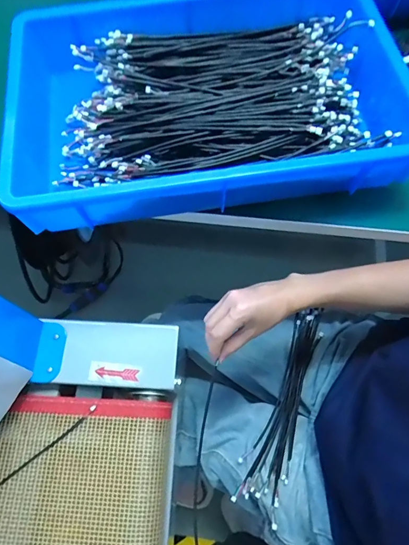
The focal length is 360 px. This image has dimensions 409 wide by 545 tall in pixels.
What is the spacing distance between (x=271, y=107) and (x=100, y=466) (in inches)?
19.21

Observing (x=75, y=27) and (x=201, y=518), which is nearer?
(x=75, y=27)

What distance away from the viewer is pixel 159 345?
0.48m

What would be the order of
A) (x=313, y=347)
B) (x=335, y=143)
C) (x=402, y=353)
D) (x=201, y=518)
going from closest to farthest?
(x=402, y=353)
(x=335, y=143)
(x=313, y=347)
(x=201, y=518)

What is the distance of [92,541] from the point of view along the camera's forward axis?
42.2 centimetres

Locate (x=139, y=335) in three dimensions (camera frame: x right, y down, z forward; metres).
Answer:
(-0.089, 0.087, 0.486)

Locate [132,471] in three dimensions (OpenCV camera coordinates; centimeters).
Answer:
(-9.2, 25.4, 45.0)

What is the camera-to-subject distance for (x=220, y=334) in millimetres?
394

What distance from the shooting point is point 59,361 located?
472 millimetres

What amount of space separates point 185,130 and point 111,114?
0.10m

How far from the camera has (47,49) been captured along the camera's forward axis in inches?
18.92

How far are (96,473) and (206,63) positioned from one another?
54.1 cm

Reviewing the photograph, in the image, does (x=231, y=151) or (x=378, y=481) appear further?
(x=231, y=151)

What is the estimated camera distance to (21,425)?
0.45 m

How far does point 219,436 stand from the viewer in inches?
21.39

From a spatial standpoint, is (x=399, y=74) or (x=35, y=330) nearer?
(x=399, y=74)

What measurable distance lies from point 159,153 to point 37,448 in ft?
1.30

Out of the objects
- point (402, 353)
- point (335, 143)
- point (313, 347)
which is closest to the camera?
point (402, 353)

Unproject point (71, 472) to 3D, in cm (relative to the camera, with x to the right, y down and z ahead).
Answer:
(-16.7, 25.2, 44.0)

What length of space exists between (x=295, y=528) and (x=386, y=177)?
1.544 feet

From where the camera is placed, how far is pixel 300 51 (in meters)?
0.47

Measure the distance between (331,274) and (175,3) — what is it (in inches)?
16.10

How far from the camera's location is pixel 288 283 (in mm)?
430
